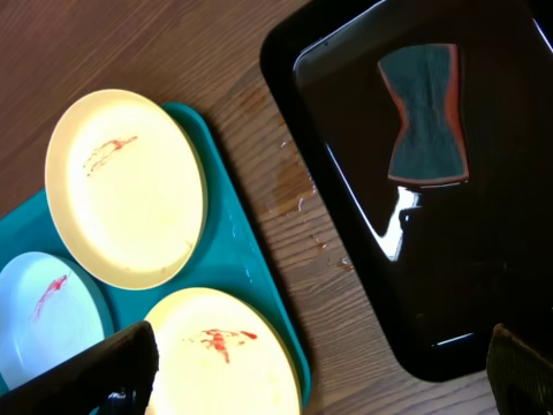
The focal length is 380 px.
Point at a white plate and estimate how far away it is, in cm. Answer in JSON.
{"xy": [48, 311], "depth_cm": 42.4}
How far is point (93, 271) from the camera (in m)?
0.37
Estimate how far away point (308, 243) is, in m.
0.31
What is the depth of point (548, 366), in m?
0.07
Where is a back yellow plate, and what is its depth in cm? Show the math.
Location: (125, 183)
Opposite edges: (80, 100), (169, 278)
Apparent size = √((169 − 80)² + (278 − 100)²) = 199 px
True size ≈ 18.3 cm
Distance = focal length × true size / apparent size = 380 × 18.3 / 199 = 34.9 cm
